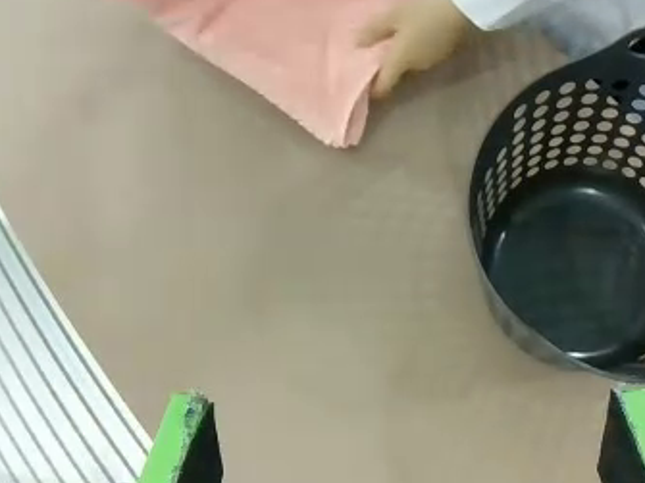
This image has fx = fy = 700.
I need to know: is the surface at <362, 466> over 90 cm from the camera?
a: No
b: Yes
a
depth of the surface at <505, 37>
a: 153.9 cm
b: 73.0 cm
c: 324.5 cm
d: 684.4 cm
b
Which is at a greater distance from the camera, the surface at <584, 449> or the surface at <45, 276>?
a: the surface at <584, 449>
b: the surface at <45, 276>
b
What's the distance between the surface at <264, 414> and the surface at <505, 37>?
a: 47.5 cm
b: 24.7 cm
a
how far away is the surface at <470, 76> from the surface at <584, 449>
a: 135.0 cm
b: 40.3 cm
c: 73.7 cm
b
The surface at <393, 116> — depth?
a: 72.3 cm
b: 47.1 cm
a
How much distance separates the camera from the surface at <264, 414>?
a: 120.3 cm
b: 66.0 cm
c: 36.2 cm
b
